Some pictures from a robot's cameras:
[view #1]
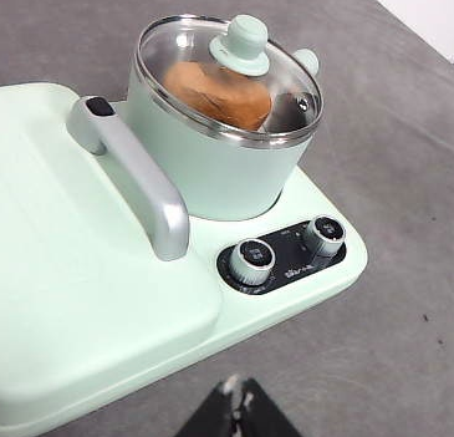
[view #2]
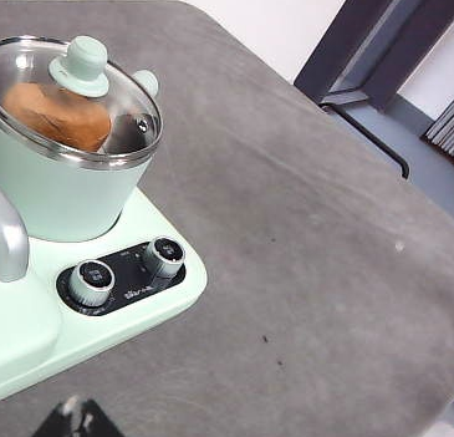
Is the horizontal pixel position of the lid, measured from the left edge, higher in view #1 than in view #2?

Yes.

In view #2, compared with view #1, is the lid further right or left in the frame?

Left.

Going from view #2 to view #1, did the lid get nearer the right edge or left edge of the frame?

Right edge.

